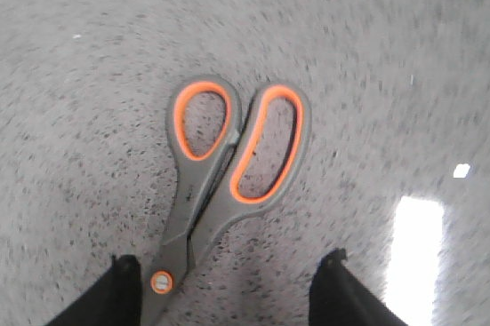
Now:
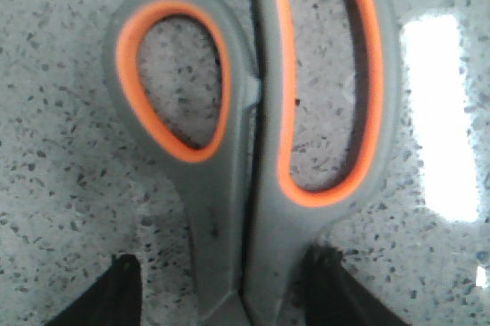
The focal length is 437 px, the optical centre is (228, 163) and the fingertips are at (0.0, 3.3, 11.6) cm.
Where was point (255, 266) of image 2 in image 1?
[201, 223]
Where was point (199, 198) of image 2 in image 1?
[187, 178]
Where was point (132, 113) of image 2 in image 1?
[173, 126]
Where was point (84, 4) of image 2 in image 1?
[172, 70]
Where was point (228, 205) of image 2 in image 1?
[200, 187]
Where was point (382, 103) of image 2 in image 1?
[291, 163]
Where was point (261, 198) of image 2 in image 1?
[217, 189]
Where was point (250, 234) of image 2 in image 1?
[206, 207]
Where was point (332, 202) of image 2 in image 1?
[251, 203]
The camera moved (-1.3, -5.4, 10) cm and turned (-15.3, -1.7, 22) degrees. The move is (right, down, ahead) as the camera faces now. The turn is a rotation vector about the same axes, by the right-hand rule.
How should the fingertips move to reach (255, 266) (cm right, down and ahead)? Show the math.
Same point in image 1: (201, 223)
Lens distortion: small
Corrected for the turn = (201, 223) rotated by (15.3, 1.7, -22) degrees = (216, 112)
Disparity in y = 112 - 266 = -154 px
Pixels from centre = 112 - 163 = -51 px
Depth = (focal length * move down - pixels from centre * move ahead) / disparity = (437 * (-5.4) - (-51) * 10) / (-154) = (-2359.8 - (-510)) / (-154) = -1849.8 / (-154) = 12.0 cm
Right of the camera = (x - centre x) * depth / focal length = (255 - 228) * 12.0 / 437 = 0.7 cm
Down from the camera = (y - centre y) * depth / focal length = (266 - 163) * 12.0 / 437 = 2.8 cm
Offset = (right, down, depth) - fingertips = (0.7, 2.8, 12.0) - (0.0, 3.3, 11.6) = (0.7, -0.5, 0.4) cm
Between the fingers? maybe
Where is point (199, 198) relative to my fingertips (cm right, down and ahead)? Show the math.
Same point in image 1: (187, 178)
Lens distortion: small
Corrected for the turn = (187, 178) rotated by (15.3, 1.7, -22) degrees = (185, 75)
Disparity in y = 75 - 198 = -123 px
Pixels from centre = 75 - 163 = -88 px
Depth = (focal length * move down - pixels from centre * move ahead) / disparity = (437 * (-5.4) - (-88) * 10) / (-123) = (-2359.8 - (-880)) / (-123) = -1479.8 / (-123) = 12.0 cm
Right of the camera = (x - centre x) * depth / focal length = (199 - 228) * 12.0 / 437 = -0.8 cm
Down from the camera = (y - centre y) * depth / focal length = (198 - 163) * 12.0 / 437 = 1.0 cm
Offset = (right, down, depth) - fingertips = (-0.8, 1.0, 12.0) - (0.0, 3.3, 11.6) = (-0.8, -2.3, 0.4) cm
Between the fingers? no
